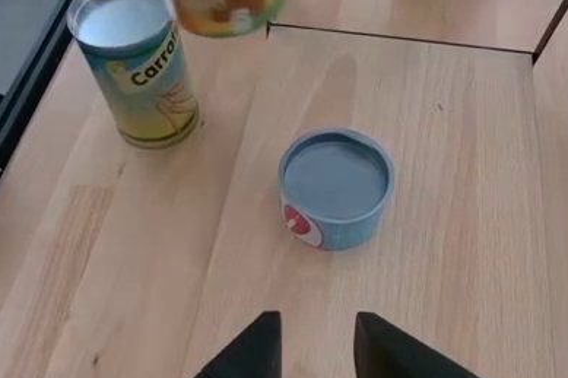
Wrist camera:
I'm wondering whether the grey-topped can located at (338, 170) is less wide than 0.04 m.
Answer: no
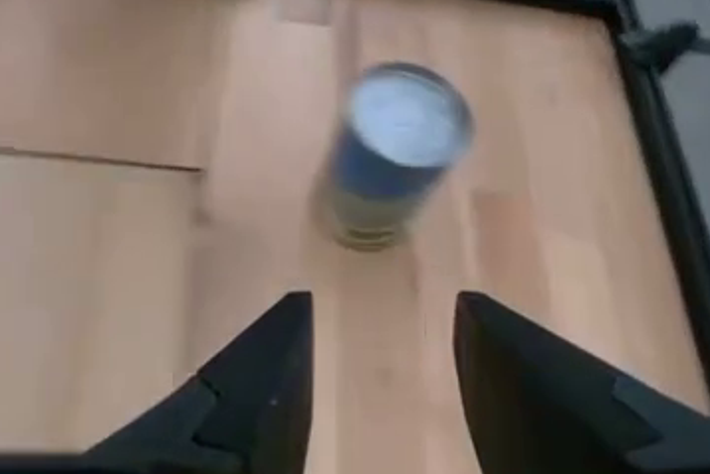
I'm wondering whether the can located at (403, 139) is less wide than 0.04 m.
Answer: no
